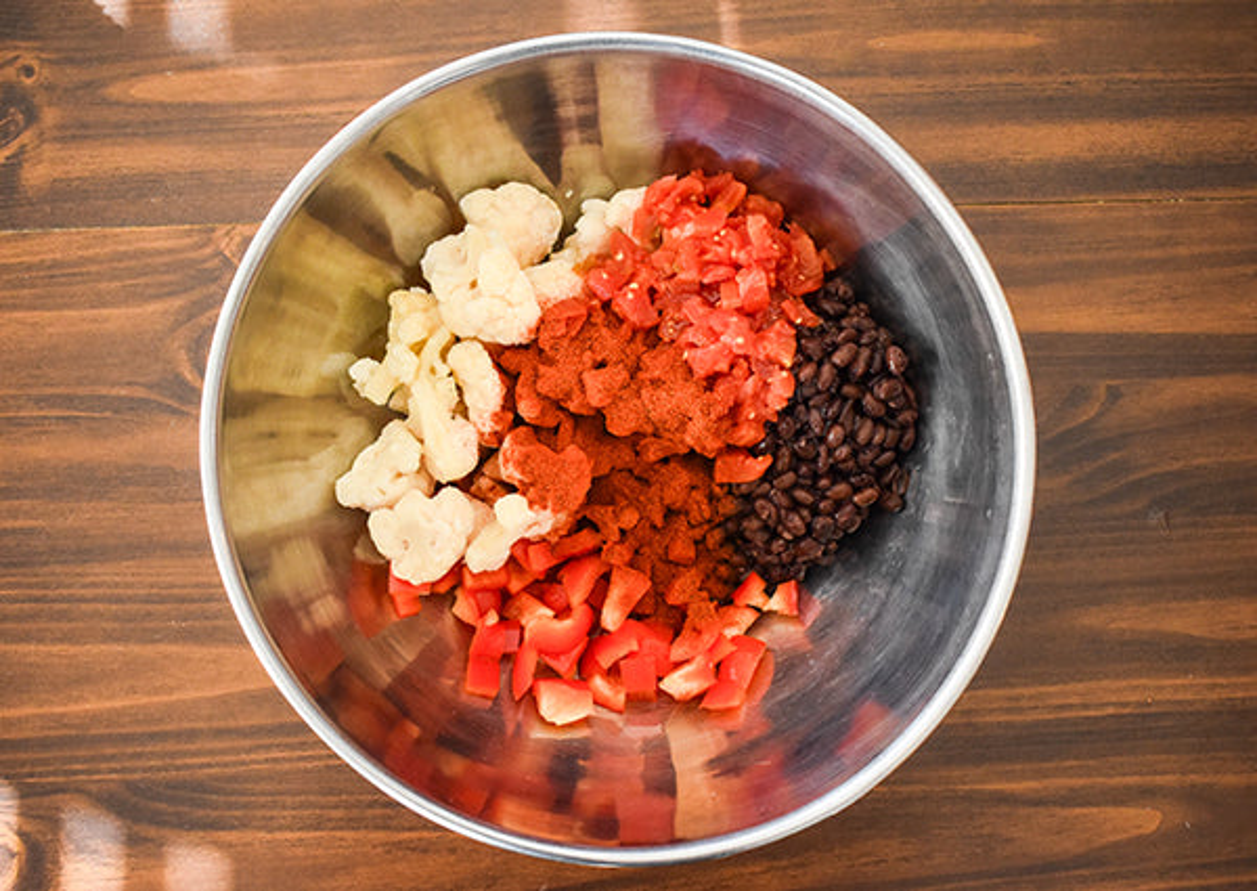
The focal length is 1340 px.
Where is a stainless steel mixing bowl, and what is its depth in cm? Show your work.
Pixel: (415, 663)
Endpoints: (327, 147), (893, 764)
Size in the image = √((893 − 327)² + (764 − 147)²) = 837 px
Actual size ≈ 29.7 cm
Distance = focal length × actual size ÷ size in the image = 1340 × 29.7 ÷ 837 = 47.5 cm
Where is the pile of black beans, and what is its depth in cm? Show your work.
Pixel: (828, 443)
Endpoints: (780, 581), (868, 309)
Size in the image = √((868 − 780)² + (581 − 309)²) = 286 px
Actual size ≈ 10.5 cm
Distance = focal length × actual size ÷ size in the image = 1340 × 10.5 ÷ 286 = 49.2 cm
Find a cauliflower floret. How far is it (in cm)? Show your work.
Pixel: (440, 416)
Endpoints: (428, 340), (453, 479)
Size in the image = √((453 − 428)² + (479 − 340)²) = 141 px
Actual size ≈ 5.1 cm
Distance = focal length × actual size ÷ size in the image = 1340 × 5.1 ÷ 141 = 48.5 cm
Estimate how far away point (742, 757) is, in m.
0.489
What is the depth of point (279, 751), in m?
0.531
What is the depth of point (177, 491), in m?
0.536
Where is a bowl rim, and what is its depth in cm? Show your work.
Pixel: (929, 202)
Endpoints: (300, 170), (941, 718)
Size in the image = √((941 − 300)² + (718 − 170)²) = 843 px
Actual size ≈ 28.1 cm
Distance = focal length × actual size ÷ size in the image = 1340 × 28.1 ÷ 843 = 44.7 cm
